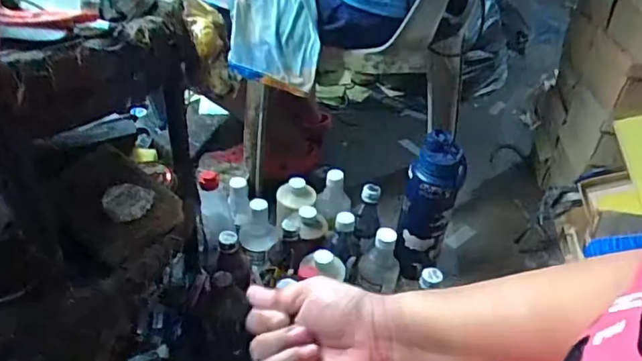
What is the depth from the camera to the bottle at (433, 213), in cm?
95.7
